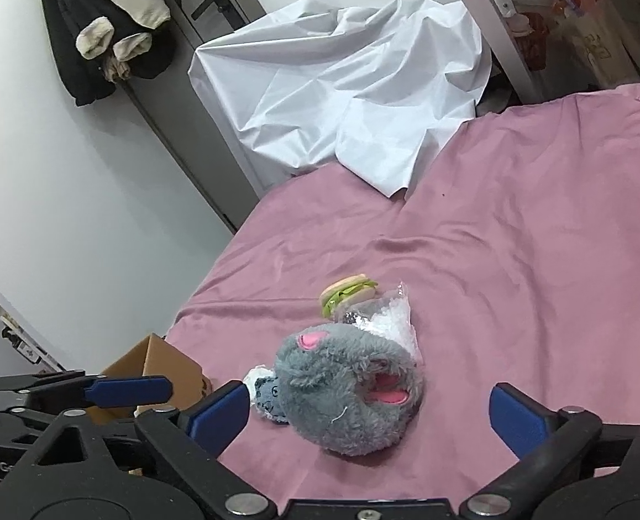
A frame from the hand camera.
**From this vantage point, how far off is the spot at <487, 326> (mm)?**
278

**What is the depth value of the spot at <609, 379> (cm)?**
19.1

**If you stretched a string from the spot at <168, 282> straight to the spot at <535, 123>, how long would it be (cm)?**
148.0

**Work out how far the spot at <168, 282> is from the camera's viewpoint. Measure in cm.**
160.1

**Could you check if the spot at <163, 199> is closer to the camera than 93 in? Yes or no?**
yes

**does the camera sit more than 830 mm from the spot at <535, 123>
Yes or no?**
no

